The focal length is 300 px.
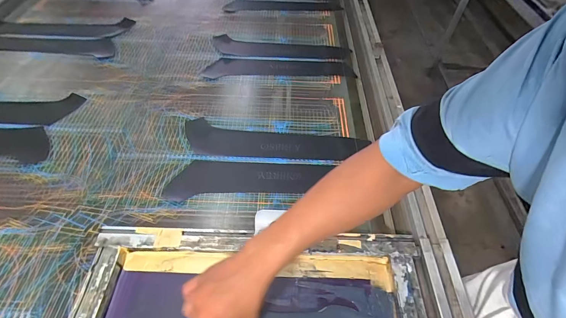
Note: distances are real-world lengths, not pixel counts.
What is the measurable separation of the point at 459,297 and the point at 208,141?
57.0 centimetres

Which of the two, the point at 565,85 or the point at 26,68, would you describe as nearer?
the point at 565,85

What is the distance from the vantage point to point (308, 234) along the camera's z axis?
353mm

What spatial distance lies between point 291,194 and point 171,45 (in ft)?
2.076

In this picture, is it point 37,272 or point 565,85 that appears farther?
point 37,272

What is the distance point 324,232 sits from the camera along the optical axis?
0.355 meters

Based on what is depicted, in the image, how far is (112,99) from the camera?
777 millimetres

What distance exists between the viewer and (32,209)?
0.578 meters

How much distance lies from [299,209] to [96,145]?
560 mm

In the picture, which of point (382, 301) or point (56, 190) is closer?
point (382, 301)

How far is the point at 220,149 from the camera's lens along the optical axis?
0.677 metres

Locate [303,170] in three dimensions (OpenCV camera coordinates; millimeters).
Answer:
(44, 25, 655)

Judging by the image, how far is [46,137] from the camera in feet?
2.244

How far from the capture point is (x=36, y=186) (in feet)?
1.998

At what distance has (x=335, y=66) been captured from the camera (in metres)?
0.897

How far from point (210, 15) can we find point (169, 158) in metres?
0.619

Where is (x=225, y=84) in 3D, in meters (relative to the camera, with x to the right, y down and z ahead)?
(-0.158, -0.206, 0.825)

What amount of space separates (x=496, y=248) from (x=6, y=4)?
2.261 m

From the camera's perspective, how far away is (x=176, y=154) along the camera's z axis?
0.671 m

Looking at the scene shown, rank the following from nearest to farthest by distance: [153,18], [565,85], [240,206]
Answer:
[565,85] < [240,206] < [153,18]

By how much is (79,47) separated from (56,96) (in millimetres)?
229

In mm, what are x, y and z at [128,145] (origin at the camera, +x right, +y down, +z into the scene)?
(-353, -32, 686)

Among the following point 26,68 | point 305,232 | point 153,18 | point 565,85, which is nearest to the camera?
point 565,85
